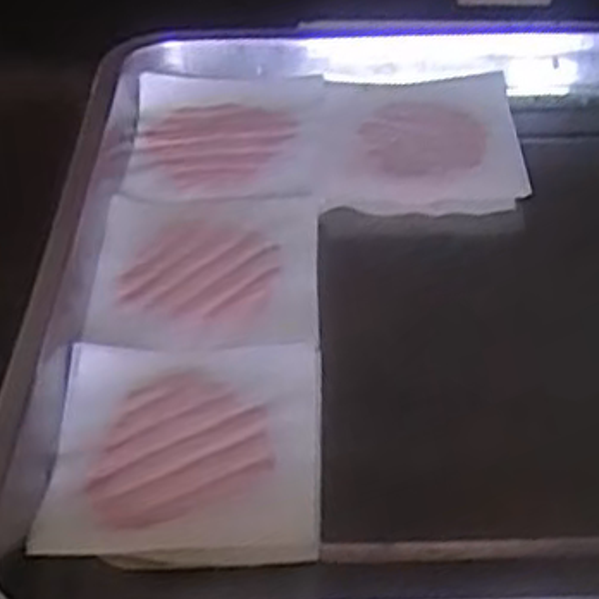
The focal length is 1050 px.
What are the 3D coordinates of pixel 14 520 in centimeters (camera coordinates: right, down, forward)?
(-11.2, 8.7, 42.6)

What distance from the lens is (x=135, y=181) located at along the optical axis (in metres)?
0.576

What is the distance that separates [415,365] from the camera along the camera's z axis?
0.480 metres

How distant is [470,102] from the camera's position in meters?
0.603

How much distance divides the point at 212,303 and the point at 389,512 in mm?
142

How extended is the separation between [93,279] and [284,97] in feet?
0.601

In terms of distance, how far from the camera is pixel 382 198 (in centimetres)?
56.3

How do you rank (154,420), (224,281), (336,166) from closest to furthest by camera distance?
1. (154,420)
2. (224,281)
3. (336,166)

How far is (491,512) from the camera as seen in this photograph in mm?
430

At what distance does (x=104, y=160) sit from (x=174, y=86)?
7.4cm

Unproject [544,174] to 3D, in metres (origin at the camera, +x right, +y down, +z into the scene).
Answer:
(0.140, -0.071, 0.586)

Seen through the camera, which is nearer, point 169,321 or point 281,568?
point 281,568

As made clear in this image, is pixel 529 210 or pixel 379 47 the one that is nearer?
pixel 529 210

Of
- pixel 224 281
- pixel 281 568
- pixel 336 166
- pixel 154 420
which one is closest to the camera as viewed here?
pixel 281 568

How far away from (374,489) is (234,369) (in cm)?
8.9

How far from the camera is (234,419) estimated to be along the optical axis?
1.513 feet

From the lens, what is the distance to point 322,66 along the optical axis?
0.628 m

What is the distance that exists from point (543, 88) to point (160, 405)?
31.6 cm

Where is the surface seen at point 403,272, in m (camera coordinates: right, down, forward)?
(0.053, -0.014, 0.531)

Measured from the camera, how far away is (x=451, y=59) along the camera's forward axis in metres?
0.613

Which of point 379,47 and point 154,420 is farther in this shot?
point 379,47

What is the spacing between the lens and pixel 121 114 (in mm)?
603

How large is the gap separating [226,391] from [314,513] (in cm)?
8.0
